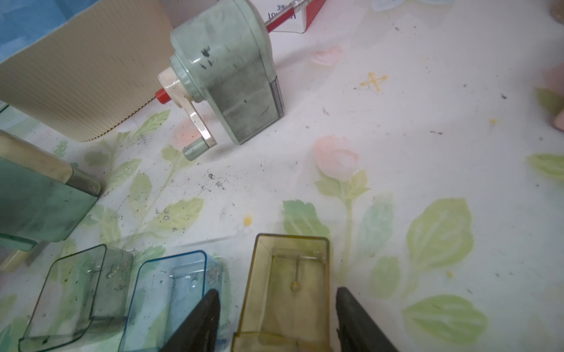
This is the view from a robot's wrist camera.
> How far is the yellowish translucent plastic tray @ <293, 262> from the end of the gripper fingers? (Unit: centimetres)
4.3
